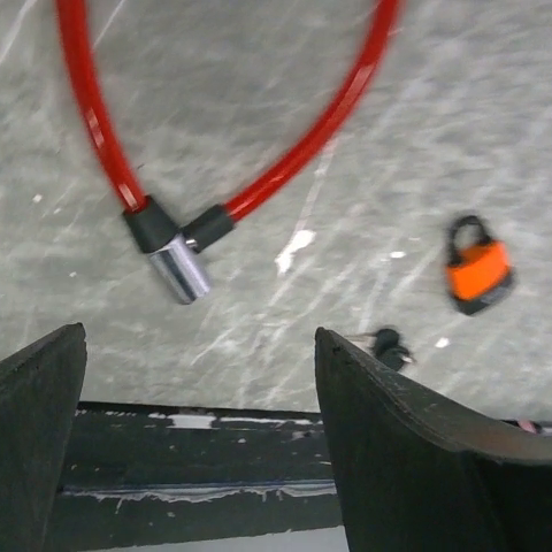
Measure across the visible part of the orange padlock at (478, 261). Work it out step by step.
True size: about 4.5 cm
Opposite edges: (446, 273), (505, 252)
Apparent size = sqrt((505 - 446)^2 + (273 - 252)^2) = 63 px
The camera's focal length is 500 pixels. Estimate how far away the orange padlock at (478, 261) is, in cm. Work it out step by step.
Depth = focal length * true size / apparent size = 500 * 4.5 / 63 = 35.7 cm
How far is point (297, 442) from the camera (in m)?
0.39
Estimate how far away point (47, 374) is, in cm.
11.7
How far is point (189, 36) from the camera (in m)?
0.23
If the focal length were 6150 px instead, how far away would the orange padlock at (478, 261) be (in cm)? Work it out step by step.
Depth = focal length * true size / apparent size = 6150 * 4.5 / 63 = 439.3 cm
